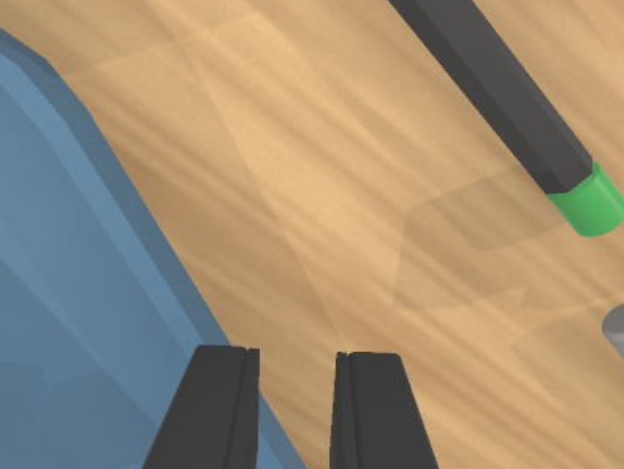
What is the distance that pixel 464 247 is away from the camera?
0.378ft

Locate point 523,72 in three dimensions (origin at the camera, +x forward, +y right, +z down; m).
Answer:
(0.097, 0.035, -0.027)

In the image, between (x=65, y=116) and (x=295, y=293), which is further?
(x=295, y=293)

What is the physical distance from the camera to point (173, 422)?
78 mm

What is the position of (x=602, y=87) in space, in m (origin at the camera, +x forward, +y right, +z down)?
(0.105, 0.052, -0.026)

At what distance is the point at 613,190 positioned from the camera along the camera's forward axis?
0.103 meters

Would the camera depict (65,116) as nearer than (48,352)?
Yes

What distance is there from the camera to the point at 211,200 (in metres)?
0.109

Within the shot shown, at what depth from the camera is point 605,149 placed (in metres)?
0.110

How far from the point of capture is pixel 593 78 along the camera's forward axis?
105 millimetres

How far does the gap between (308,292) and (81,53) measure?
5.9 centimetres

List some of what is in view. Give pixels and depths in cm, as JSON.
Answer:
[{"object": "pencil", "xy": [477, 61], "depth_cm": 9.3}]

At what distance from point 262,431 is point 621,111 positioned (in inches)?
3.50

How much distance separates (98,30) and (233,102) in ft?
0.082

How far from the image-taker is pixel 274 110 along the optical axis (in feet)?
0.341

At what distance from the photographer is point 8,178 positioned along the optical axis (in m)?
0.103

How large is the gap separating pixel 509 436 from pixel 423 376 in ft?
0.083
